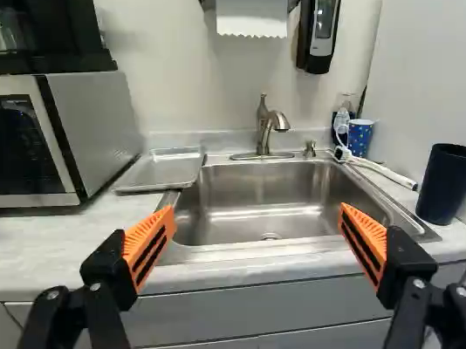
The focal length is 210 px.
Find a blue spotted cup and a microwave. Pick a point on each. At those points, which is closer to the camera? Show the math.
Blue spotted cup: pixel (360, 131), depth ~ 75.7 cm
Microwave: pixel (51, 136), depth ~ 42.5 cm
Depths: 42.5 < 75.7
Closer: microwave
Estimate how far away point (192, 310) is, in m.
0.385
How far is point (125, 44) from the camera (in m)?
0.723
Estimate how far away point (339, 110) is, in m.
0.864
